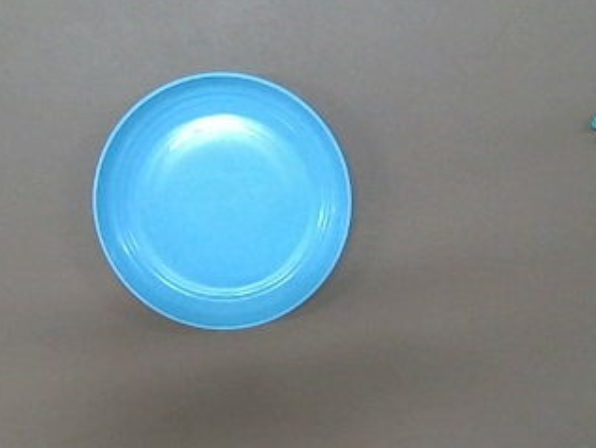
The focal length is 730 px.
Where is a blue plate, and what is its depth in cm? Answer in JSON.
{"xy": [224, 187], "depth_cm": 57.2}
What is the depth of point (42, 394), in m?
0.61
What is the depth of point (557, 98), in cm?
57.0
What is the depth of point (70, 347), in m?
0.60
